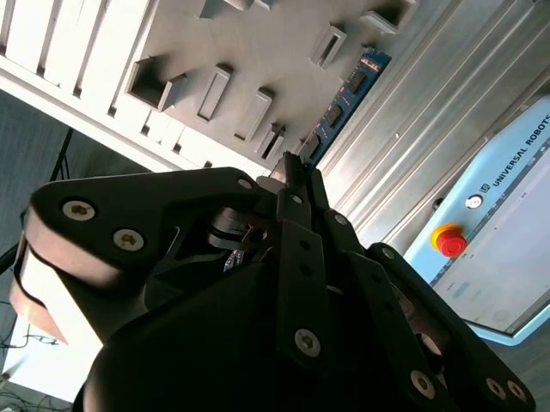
Question: how far away is the point at (424, 103) from the camera in this shot
A) 0.351 metres B) 0.103 metres C) 0.190 metres
Answer: A

Question: What depth does the camera see the point at (369, 187) at?
A) 0.815 metres B) 0.400 metres
Answer: B

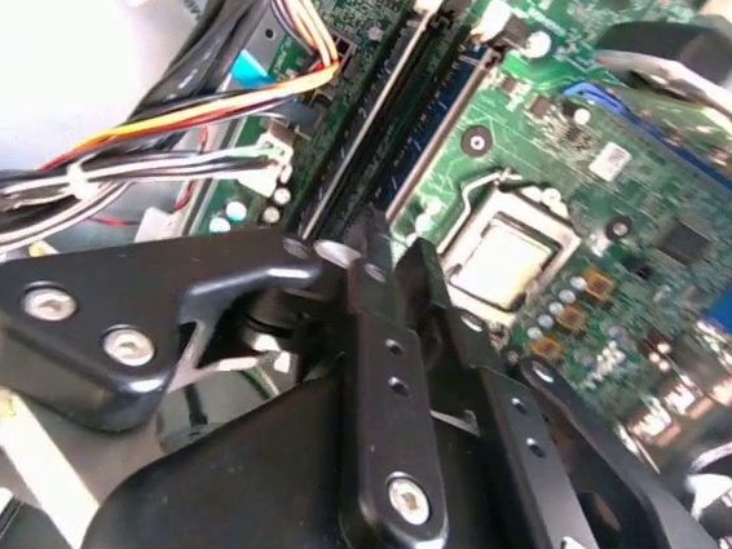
Question: how far away is the point at (459, 93) from the camera in this shot
A) 0.165 metres B) 0.315 metres C) 0.087 metres D) 0.046 metres
Answer: A

Question: What depth does the camera see the point at (419, 394) at?
A) 0.084 metres B) 0.026 metres C) 0.047 metres D) 0.152 metres
Answer: A

